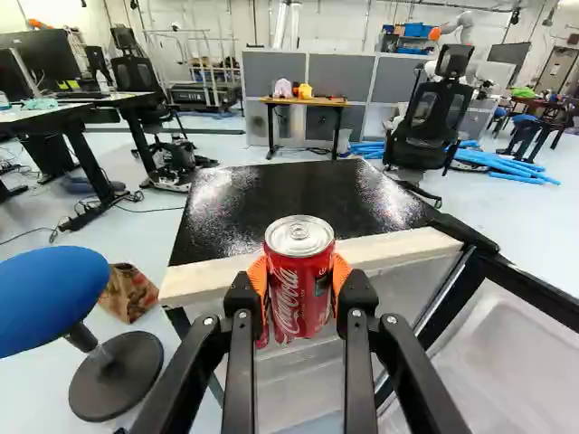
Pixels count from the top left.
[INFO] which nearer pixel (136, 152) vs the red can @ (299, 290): the red can @ (299, 290)
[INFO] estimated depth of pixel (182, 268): 1 ft
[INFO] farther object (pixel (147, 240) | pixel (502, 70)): pixel (502, 70)
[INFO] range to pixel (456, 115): 5 ft
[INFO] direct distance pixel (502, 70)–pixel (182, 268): 13 ft
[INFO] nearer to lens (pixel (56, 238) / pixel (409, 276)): pixel (409, 276)
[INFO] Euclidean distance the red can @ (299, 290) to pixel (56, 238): 7 ft
